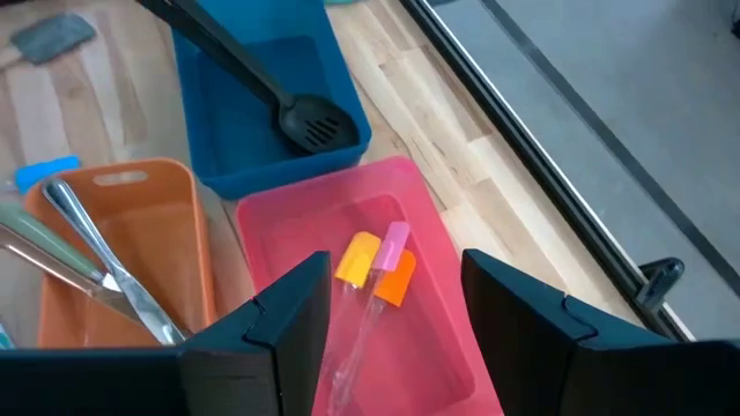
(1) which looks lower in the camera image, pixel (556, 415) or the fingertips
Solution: pixel (556, 415)
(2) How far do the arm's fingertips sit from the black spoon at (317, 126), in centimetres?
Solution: 35.7
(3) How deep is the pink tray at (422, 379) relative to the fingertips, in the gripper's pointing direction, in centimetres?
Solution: 18.9
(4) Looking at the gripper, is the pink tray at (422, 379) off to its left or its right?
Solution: right
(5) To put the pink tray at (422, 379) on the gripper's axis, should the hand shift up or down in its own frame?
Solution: down
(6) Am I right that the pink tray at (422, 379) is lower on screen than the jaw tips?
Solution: yes
